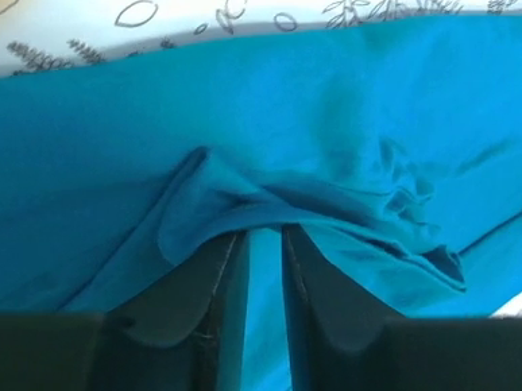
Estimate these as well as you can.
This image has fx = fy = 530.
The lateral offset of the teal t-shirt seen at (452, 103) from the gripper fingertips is 69 millimetres to the right.
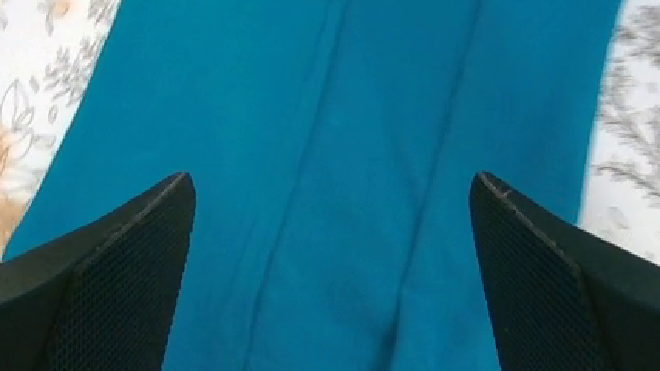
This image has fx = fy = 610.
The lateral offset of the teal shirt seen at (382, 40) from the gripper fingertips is 25 millimetres to the right.
